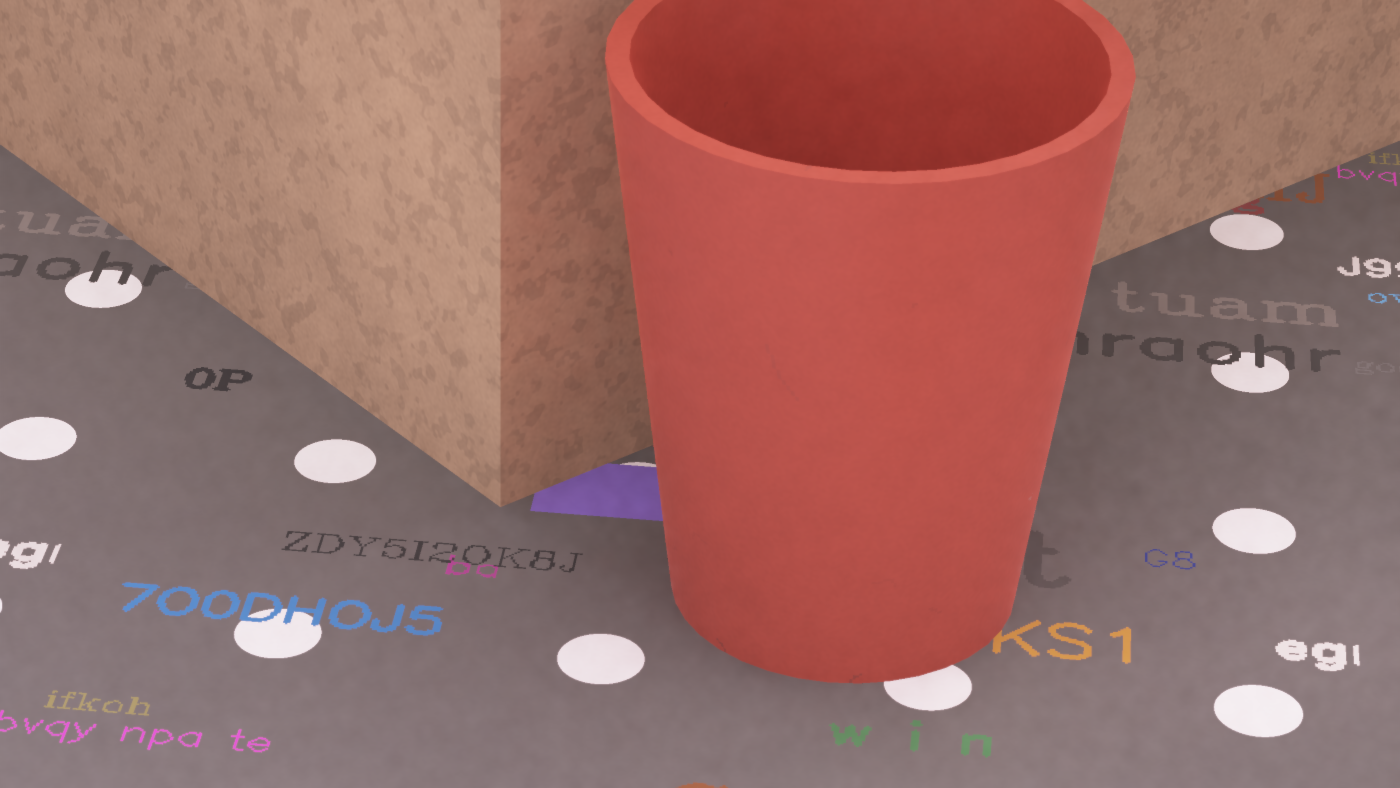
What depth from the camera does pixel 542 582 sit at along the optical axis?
0.550 m

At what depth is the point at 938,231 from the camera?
48.8cm

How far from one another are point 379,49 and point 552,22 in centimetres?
3.1

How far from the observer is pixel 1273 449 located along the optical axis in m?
0.584

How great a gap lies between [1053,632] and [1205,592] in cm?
2.3

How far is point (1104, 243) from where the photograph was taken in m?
0.627

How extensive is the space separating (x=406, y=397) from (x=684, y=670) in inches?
2.67

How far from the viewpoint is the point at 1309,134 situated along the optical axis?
2.129 feet

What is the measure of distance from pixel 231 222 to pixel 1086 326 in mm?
127

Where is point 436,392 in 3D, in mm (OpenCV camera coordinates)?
(-36, 0, 570)

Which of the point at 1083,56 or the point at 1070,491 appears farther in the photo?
the point at 1070,491

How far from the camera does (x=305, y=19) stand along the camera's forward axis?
0.566 meters

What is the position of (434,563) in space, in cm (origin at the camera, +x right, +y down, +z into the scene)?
(-3.6, 2.3, 55.4)

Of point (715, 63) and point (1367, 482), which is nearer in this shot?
point (715, 63)

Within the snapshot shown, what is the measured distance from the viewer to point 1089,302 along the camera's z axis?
0.618 meters

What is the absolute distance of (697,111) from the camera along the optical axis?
535mm

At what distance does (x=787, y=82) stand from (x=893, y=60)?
1.4 cm

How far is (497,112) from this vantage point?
535 mm

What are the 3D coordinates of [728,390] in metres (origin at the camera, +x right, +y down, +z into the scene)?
(0.004, 0.000, 0.509)

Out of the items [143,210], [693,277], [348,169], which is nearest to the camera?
[693,277]

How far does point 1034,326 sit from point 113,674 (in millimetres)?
127

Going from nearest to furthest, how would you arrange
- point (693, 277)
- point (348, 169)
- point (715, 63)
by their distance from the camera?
point (693, 277) → point (715, 63) → point (348, 169)

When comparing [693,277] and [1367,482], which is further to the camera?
[1367,482]
